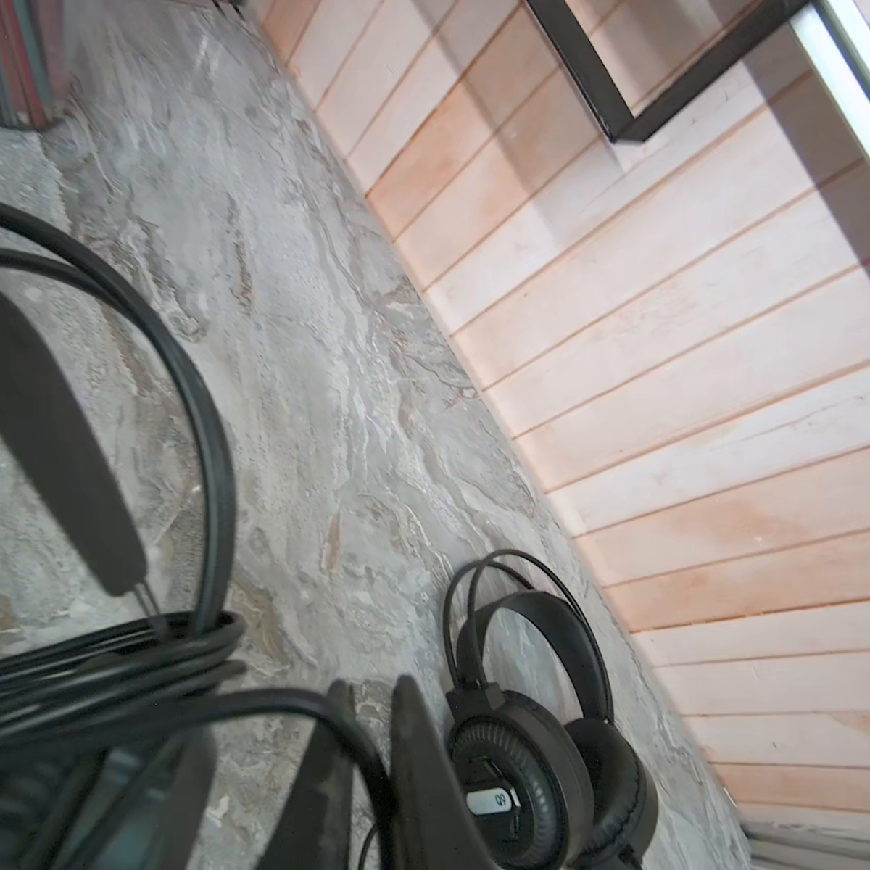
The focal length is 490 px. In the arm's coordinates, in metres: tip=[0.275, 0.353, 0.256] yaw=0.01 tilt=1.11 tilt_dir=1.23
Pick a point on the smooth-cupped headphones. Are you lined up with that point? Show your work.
Smooth-cupped headphones: at (557, 784)
Going straight down, the gripper lands at: (289, 709)
Error right in the picture ≈ 0.255 m
Error up in the picture ≈ -0.032 m
Picture right, in the arm's axes = (cos(yaw), sin(yaw)) = (cos(0.01), sin(0.01)) = (1.000, 0.010)
Picture up, in the arm's axes = (-sin(yaw), cos(yaw)) = (-0.010, 1.000)
Move = error right × picture right + error up × picture up = 0.255 × (1.000, 0.010) + (-0.032) × (-0.010, 1.000) = (0.255, -0.029) m
Target = tip + move = (0.275, 0.353) + (0.255, -0.029) = (0.530, 0.324) m
Distance to move = √(0.255² + (-0.029)²) = 0.257 m
Lined up (within 0.02 m)? 0.257 ≥ 0.02, so no
